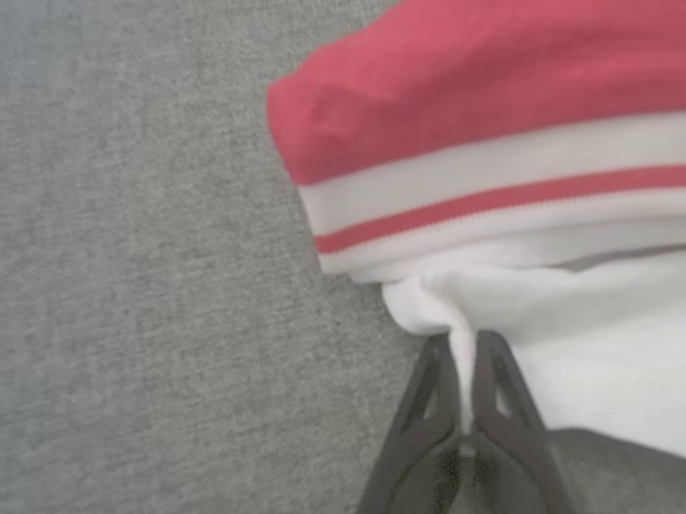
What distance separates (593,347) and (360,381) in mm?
43

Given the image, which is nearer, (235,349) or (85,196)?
(235,349)

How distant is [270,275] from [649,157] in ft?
0.239

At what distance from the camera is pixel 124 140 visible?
0.132 meters

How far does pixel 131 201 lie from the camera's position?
0.124 metres

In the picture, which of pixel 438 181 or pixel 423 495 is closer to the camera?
pixel 423 495

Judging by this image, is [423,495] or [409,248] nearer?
[423,495]

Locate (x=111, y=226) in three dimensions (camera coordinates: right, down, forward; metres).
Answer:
(-0.046, -0.006, 0.122)

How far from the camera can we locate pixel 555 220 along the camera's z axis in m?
0.089

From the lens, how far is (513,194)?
3.55 inches

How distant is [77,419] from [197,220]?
4.3 cm

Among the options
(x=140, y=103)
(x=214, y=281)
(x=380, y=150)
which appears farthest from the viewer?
(x=140, y=103)

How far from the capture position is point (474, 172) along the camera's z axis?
9.1cm

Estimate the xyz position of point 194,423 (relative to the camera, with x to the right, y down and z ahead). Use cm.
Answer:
(-2.6, 3.0, 10.1)

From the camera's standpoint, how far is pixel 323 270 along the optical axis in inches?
4.01

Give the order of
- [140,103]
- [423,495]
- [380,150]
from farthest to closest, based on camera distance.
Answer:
1. [140,103]
2. [380,150]
3. [423,495]

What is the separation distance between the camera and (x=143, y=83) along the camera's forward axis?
0.458ft

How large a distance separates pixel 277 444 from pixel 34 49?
0.117 metres

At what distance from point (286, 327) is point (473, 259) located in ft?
0.123

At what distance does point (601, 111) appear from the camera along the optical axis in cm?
8.3

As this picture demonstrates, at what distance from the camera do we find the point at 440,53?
8.5 centimetres

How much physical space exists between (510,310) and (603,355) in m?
0.019

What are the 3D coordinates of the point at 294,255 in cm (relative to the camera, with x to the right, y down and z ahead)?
(-0.9, 0.0, 11.3)
